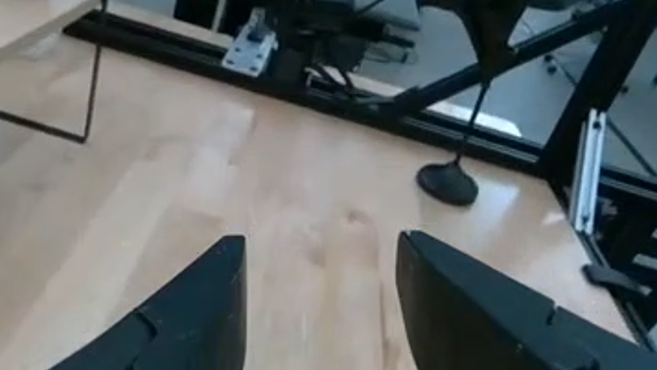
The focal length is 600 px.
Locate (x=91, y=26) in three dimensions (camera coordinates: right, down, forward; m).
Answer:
(-0.311, -0.206, 0.736)

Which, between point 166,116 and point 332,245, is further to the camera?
point 166,116

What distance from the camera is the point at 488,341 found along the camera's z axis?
0.075 metres

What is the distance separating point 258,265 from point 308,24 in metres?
0.361

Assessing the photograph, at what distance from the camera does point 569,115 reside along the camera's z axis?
0.768 metres

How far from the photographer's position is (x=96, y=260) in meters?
0.418

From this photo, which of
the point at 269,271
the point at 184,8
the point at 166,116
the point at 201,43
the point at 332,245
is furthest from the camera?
the point at 184,8

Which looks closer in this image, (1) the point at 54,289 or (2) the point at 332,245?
(1) the point at 54,289

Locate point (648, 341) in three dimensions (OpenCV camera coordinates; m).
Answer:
(0.277, 0.136, 0.561)

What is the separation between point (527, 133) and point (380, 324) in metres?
2.426

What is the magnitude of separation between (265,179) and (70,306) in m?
0.251

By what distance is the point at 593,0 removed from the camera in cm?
70.8

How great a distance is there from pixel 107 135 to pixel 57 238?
16.4 centimetres

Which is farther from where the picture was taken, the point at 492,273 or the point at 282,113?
the point at 282,113

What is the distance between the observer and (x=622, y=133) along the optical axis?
13.198 feet

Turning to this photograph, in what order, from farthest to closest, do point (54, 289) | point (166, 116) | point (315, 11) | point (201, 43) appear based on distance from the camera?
point (201, 43) > point (315, 11) > point (166, 116) > point (54, 289)

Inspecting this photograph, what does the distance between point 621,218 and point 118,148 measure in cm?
64.2

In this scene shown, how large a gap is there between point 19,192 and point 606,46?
0.652m

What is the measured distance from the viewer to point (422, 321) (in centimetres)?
9.6

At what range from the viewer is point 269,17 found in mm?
740

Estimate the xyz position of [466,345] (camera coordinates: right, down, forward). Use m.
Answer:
(0.018, 0.021, 0.081)

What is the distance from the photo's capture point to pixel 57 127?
542 mm

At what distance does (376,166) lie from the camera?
0.686m
